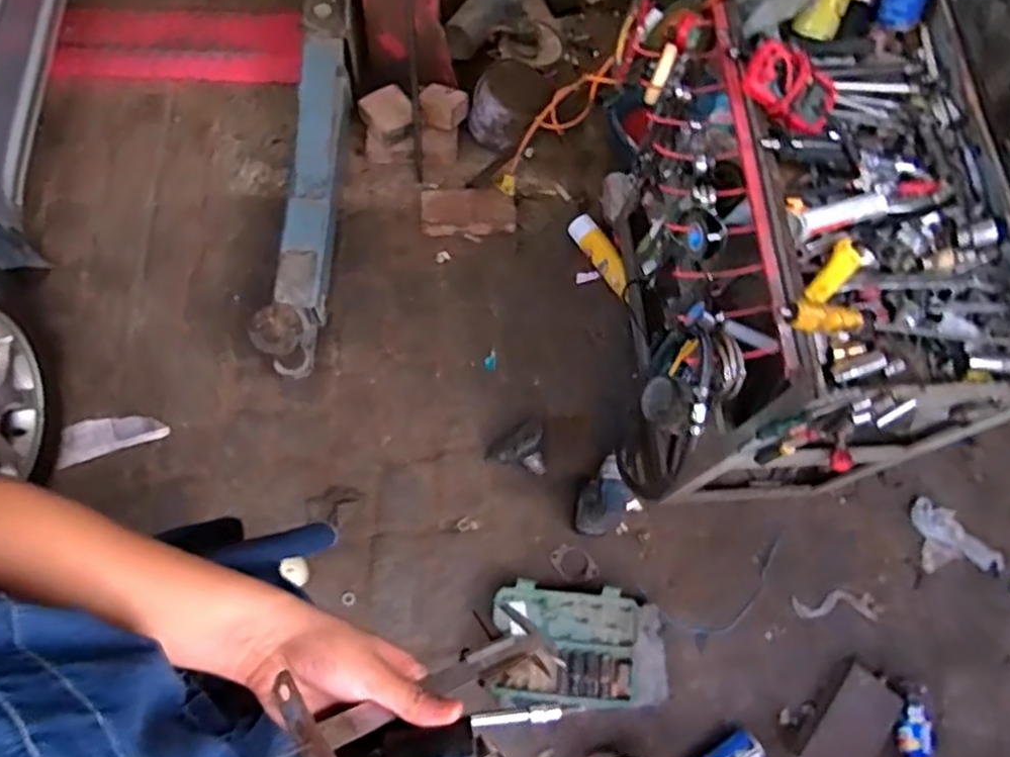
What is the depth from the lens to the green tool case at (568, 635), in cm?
134.1
